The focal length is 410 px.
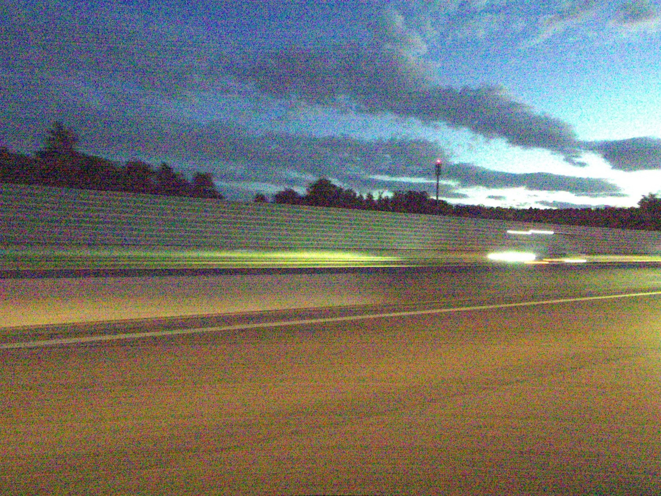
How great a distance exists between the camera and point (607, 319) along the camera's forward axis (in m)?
9.09

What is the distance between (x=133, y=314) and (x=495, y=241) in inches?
1548

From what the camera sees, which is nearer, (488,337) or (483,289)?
(488,337)

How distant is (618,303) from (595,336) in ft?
19.8

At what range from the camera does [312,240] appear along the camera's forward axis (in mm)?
31224

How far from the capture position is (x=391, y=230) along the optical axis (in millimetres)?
34799

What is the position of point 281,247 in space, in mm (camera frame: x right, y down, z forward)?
(-3545, -28, 29939)

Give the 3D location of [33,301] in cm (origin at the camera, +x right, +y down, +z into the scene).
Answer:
(-511, 88, 712)

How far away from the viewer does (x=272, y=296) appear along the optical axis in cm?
921

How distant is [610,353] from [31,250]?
2664 centimetres

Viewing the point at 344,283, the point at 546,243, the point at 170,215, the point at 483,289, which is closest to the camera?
the point at 344,283

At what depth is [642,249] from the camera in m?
56.7

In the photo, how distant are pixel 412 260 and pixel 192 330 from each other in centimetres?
2851

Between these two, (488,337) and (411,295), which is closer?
(488,337)

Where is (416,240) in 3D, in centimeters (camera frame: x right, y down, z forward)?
(770, -65, 3613)

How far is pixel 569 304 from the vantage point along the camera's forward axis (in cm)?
1166

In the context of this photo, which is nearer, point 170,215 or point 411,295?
point 411,295

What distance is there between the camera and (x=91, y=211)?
955 inches

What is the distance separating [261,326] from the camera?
778 centimetres

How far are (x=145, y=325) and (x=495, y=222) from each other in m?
39.2

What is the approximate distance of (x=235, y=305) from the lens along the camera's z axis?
28.8ft

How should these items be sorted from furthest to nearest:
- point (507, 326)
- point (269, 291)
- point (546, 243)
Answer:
point (546, 243)
point (269, 291)
point (507, 326)

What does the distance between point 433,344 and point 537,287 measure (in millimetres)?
9061
